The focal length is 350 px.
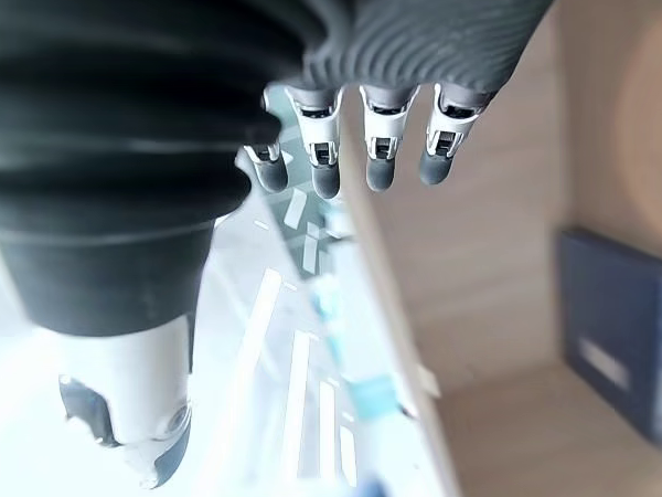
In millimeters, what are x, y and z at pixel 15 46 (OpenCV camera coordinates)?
(-39, -25, 42)

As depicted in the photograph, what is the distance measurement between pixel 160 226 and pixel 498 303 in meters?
0.537

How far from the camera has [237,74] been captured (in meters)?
0.063

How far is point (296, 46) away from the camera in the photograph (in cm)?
6.9

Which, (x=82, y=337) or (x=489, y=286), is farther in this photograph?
(x=489, y=286)

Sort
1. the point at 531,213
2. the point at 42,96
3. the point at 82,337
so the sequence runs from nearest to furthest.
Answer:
the point at 42,96 < the point at 82,337 < the point at 531,213

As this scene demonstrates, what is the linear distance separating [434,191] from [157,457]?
0.420m

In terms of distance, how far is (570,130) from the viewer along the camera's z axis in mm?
430

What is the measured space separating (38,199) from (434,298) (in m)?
0.497

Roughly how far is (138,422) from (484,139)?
1.474 ft

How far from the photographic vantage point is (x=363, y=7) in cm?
6.9

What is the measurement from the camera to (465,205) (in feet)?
1.512

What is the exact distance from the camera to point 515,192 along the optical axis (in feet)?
1.508

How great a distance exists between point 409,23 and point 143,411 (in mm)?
108

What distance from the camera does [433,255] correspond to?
18.95 inches

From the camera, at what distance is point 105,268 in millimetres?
59

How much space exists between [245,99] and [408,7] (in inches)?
1.46

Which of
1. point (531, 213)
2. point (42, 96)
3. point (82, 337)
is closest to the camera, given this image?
point (42, 96)

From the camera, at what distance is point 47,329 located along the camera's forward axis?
0.063 metres

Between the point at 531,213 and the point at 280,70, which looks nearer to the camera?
the point at 280,70

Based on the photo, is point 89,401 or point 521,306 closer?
point 89,401

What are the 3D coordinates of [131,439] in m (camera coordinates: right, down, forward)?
(-0.053, 0.050, 0.087)

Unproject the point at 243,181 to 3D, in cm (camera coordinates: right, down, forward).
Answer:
(-1.9, -1.4, 7.4)
